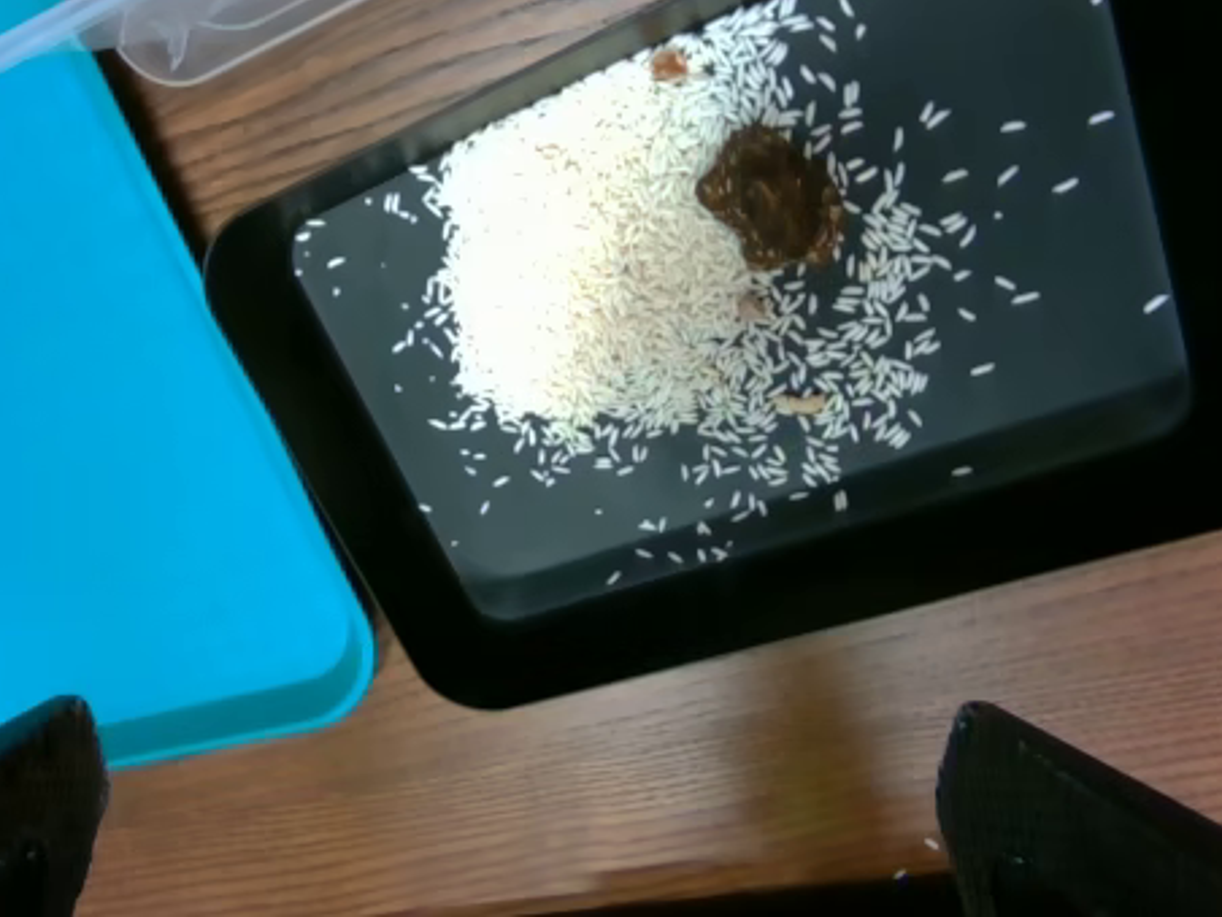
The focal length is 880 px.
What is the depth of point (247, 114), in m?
0.282
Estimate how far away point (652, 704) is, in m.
0.342
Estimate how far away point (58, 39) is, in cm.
18.0
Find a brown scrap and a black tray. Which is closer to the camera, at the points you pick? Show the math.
Brown scrap: pixel (769, 190), depth ≈ 23.7 cm
Black tray: pixel (1128, 458), depth ≈ 27.0 cm
Depths: 23.7 < 27.0
Closer: brown scrap
